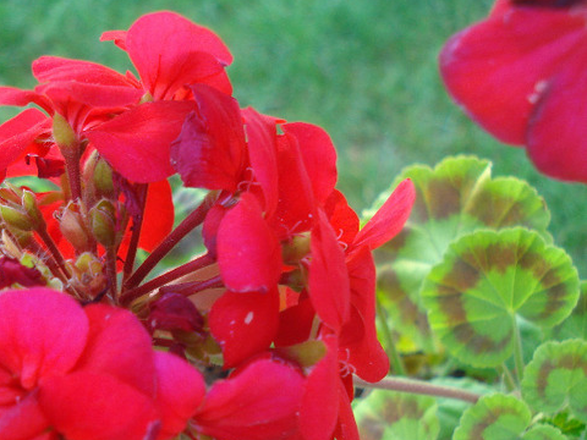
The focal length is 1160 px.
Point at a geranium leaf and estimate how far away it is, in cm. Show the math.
Location: (442, 225)
Edges: (385, 311), (491, 176)
Apparent size = √((491 − 385)² + (311 − 176)²) = 172 px
True size ≈ 4.3 cm
Depth = focal length × true size ÷ apparent size = 1160 × 4.3 ÷ 172 = 29.0 cm
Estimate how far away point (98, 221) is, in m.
0.197
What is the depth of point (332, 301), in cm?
17.8
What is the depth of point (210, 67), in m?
0.197
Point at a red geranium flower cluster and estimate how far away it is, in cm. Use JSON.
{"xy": [92, 330], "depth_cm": 17.8}
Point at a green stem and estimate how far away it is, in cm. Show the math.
Location: (418, 388)
Edges: (355, 380), (479, 396)
Apparent size = √((479 − 355)² + (396 − 380)²) = 125 px
True size ≈ 2.7 cm
Depth = focal length × true size ÷ apparent size = 1160 × 2.7 ÷ 125 = 25.1 cm
